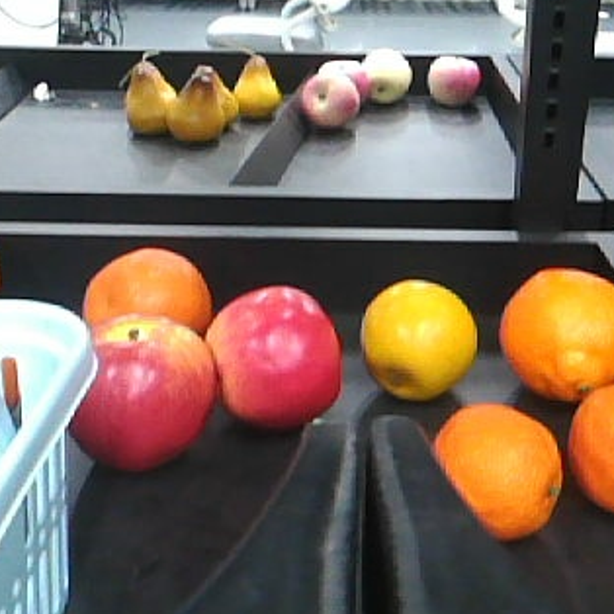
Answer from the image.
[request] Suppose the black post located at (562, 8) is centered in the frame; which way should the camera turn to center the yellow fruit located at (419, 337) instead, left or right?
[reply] Left
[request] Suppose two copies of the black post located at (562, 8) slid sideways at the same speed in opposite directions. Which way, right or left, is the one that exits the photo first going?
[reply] Right
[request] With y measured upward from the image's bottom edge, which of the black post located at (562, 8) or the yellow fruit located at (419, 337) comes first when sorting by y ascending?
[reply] The yellow fruit
